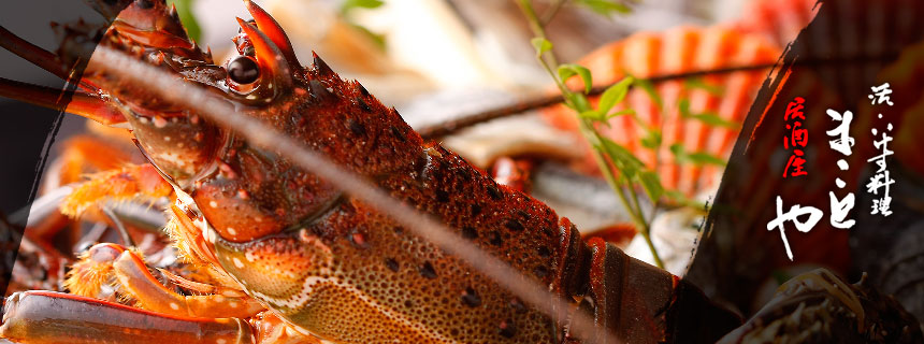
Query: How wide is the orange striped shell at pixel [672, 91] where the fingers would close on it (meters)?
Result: 0.075
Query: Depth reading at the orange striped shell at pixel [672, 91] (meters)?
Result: 0.310
